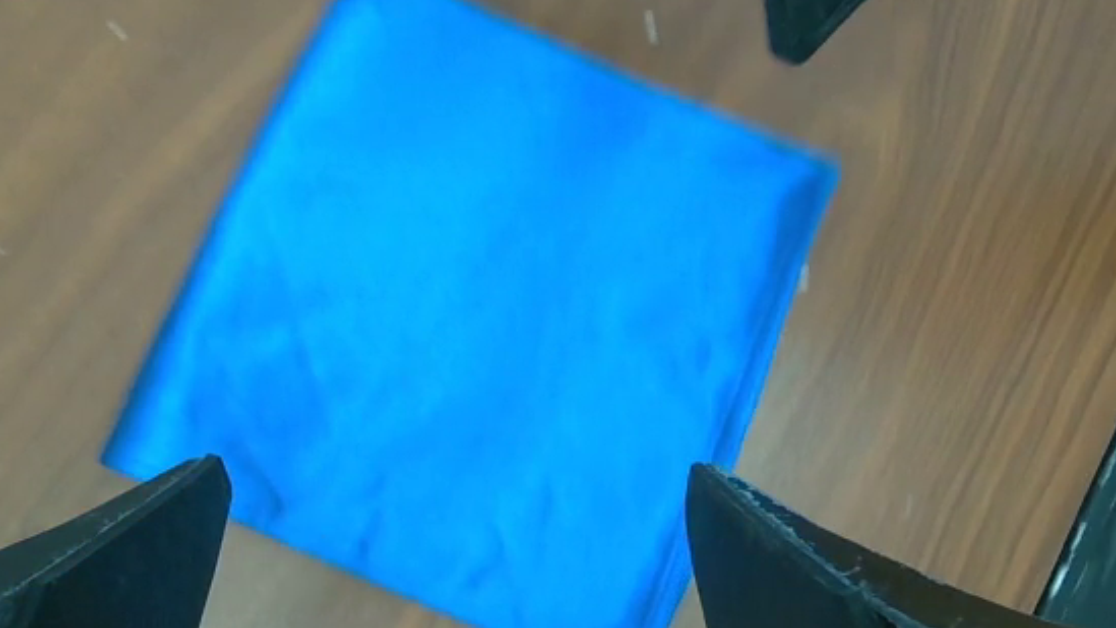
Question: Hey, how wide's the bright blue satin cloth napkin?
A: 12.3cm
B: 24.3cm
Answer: B

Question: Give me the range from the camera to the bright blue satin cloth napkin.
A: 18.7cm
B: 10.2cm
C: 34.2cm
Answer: C

